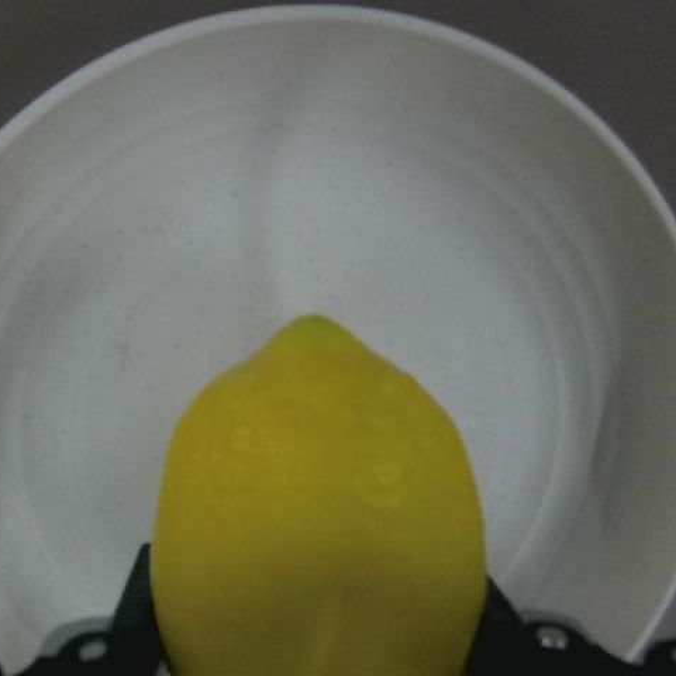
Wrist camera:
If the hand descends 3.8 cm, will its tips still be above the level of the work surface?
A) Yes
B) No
B
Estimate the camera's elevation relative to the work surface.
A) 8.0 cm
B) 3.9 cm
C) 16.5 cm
C
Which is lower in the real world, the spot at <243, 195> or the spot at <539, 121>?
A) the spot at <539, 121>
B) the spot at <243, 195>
B
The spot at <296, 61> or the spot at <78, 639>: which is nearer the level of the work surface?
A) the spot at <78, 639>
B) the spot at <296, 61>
B
